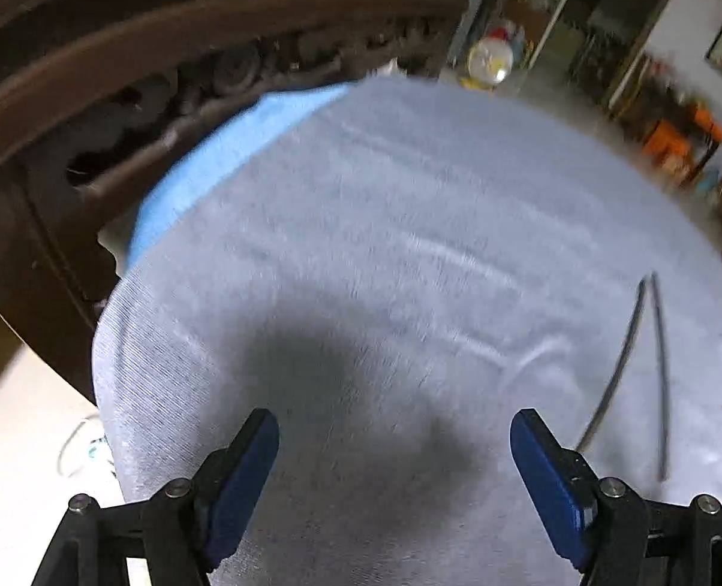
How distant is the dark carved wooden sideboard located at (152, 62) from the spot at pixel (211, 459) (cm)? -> 26 cm.
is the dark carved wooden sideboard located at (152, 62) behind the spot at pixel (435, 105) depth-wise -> No.
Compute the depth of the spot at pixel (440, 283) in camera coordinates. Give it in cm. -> 25 cm.
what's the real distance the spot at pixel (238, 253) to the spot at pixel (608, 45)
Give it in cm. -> 528 cm.
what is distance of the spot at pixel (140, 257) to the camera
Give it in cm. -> 21 cm.
